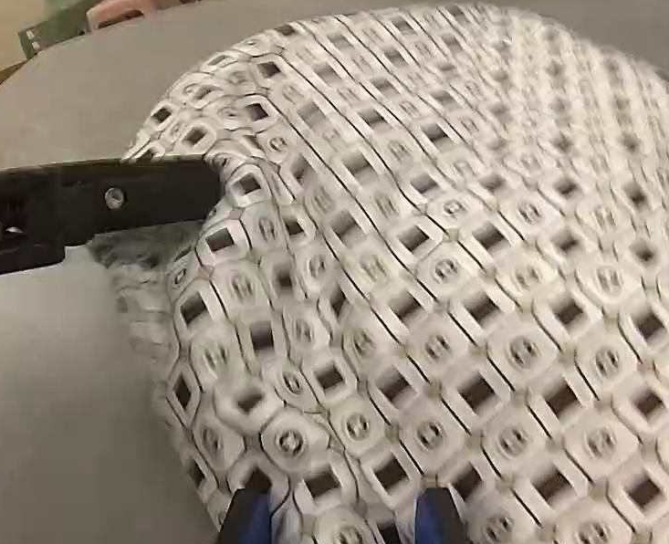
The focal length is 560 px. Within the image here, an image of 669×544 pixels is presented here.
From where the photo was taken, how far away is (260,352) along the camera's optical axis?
13.8 cm

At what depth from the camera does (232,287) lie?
146 millimetres

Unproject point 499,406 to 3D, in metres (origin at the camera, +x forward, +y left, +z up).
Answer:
(0.120, -0.037, -0.030)

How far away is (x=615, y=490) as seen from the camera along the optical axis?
10.3 cm

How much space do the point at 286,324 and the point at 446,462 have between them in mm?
53

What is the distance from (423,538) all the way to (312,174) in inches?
4.36

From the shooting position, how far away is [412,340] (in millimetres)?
135

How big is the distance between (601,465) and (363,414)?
56 millimetres

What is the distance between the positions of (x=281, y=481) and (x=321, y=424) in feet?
0.053

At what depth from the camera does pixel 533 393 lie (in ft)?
0.395

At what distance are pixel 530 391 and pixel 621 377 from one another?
0.023m

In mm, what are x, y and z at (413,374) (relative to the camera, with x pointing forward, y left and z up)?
(130, -19, -24)

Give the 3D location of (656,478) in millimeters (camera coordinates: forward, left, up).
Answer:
(102, -71, -43)

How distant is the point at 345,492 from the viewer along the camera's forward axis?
11.5cm

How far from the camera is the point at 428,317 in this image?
0.137 metres

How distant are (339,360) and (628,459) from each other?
0.239ft

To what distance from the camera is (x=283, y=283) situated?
0.492 ft

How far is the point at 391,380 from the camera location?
131 millimetres
